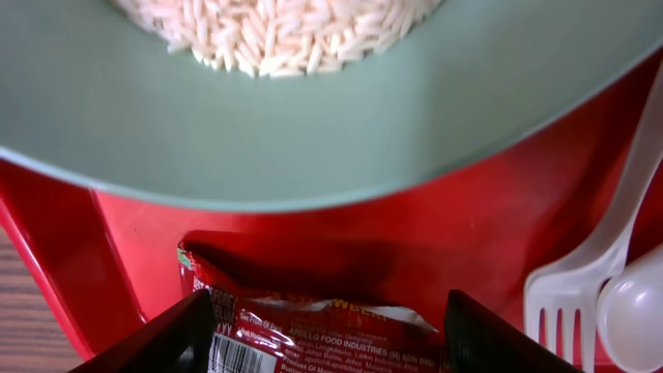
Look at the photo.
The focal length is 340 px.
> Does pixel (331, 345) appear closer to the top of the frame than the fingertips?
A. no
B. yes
A
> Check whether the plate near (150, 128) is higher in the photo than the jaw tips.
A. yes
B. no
A
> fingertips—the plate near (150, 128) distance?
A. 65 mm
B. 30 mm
A
